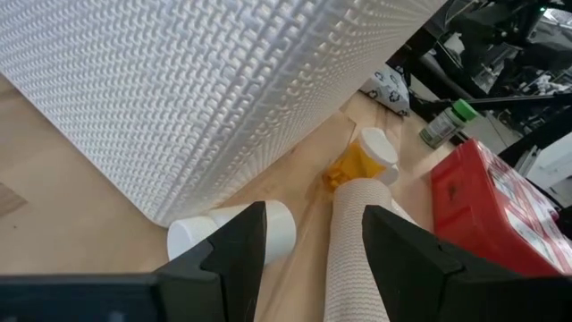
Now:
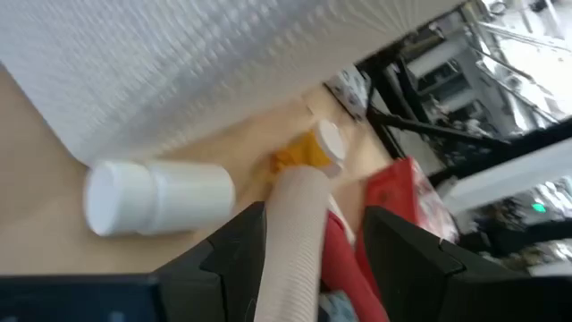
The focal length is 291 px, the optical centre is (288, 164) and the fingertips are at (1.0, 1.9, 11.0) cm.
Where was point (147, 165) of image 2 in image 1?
[211, 215]
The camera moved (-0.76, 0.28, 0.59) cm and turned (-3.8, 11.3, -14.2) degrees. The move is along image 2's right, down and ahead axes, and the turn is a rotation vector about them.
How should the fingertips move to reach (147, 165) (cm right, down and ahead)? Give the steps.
In image 1: (211, 215)
Lens distortion: small
Without the rotation = (211, 215) rotated by (3.8, -11.3, 14.2) degrees = (138, 169)
Parallax in x = 138 - 147 = -9 px, too small to triangulate
Depth by eye: about 16.4 cm
Right of the camera = (x - centre x) * depth / focal length = (147 - 288) * 16.4 / 291 = -7.9 cm
Down from the camera = (y - centre y) * depth / focal length = (165 - 164) * 16.4 / 291 = 0.1 cm
Offset = (right, down, depth) - fingertips = (-7.9, 0.1, 16.4) - (1.0, 1.9, 11.0) = (-8.9, -1.8, 5.4) cm
Between the fingers? no
